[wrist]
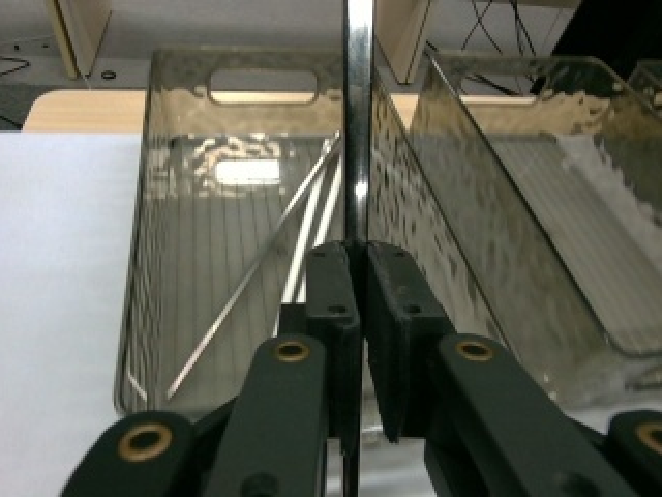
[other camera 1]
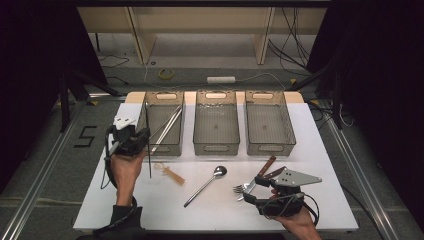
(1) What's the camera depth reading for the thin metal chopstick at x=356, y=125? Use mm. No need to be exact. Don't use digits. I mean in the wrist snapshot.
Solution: One hundred two millimetres
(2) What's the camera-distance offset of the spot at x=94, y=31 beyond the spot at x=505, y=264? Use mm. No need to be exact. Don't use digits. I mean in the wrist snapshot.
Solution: One thousand four hundred five millimetres
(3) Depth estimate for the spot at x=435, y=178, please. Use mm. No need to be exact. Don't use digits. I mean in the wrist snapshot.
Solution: Three hundred fifty millimetres
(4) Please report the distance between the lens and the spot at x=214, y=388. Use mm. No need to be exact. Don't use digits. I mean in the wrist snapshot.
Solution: Two hundred thirty-two millimetres
